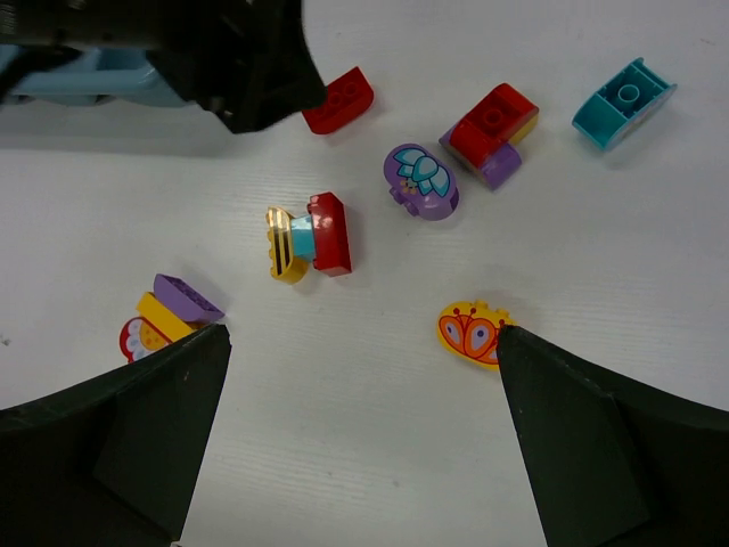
Quick one: depth of the purple brick near (178, 296)?
387 mm.

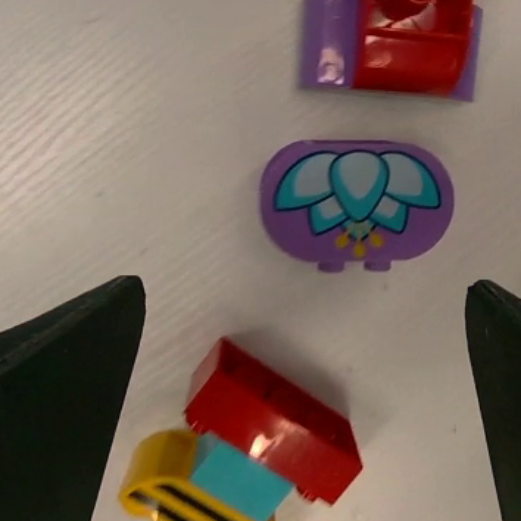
Quick one: depth of the small teal brick near (227, 474)?
194 mm.

